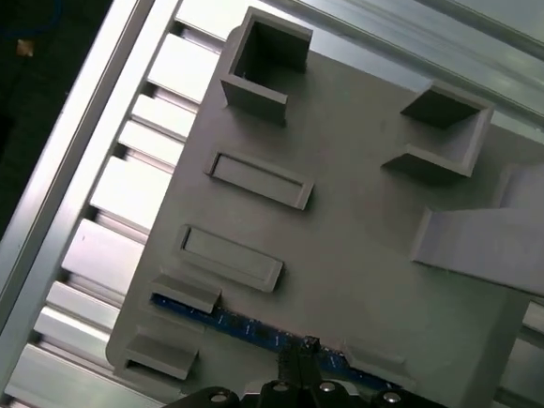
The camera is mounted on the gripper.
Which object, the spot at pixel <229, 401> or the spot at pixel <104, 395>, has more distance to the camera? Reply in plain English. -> The spot at pixel <104, 395>, by depth.
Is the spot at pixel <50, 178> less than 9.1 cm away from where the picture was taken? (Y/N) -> N
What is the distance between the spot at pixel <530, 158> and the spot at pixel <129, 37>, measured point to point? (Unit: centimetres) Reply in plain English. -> That's roughly 24.5 cm.
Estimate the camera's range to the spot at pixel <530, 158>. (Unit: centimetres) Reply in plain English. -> About 21.4 cm from the camera.
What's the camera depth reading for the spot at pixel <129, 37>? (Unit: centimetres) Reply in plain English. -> Maybe 22.0 cm.
